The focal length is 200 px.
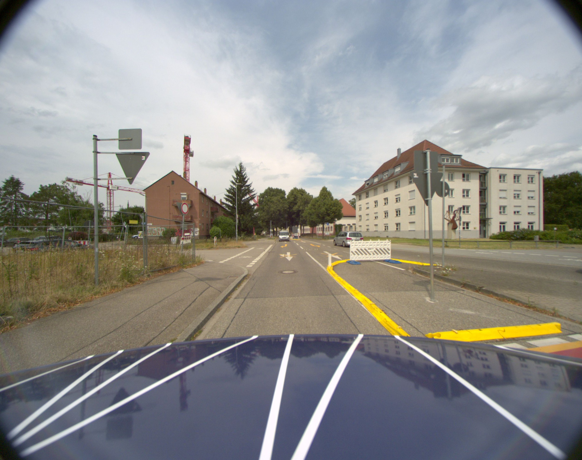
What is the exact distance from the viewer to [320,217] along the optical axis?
1735 inches

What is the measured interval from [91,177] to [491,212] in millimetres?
48755

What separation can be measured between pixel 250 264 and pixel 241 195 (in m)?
39.3

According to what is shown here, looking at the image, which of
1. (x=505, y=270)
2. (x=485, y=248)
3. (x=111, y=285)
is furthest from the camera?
(x=485, y=248)

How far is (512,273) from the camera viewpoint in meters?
7.83

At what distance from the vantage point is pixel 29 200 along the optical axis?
193 feet

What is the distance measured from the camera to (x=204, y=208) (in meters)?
42.1

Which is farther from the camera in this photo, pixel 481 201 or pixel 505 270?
pixel 481 201

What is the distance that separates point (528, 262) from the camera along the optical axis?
425 inches

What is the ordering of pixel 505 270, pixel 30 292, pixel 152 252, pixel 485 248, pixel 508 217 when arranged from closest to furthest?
1. pixel 30 292
2. pixel 152 252
3. pixel 505 270
4. pixel 485 248
5. pixel 508 217

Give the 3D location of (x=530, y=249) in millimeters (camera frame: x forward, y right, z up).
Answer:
(17431, 20286, -1486)

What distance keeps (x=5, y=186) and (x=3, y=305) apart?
99.3 metres

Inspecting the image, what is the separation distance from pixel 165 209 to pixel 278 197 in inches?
1331

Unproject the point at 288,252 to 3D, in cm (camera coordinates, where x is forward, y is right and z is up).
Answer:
(1671, -31, -167)

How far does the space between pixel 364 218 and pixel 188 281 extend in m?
50.2

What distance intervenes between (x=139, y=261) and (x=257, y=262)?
6.08 metres

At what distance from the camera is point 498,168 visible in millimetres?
34788

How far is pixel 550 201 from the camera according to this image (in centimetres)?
5482

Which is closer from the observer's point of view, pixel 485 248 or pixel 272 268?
pixel 272 268

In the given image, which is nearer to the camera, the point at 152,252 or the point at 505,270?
the point at 152,252

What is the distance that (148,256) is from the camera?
6778mm

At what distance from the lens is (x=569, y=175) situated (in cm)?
5445

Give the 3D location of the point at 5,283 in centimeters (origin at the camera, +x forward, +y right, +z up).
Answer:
(404, -567, -102)
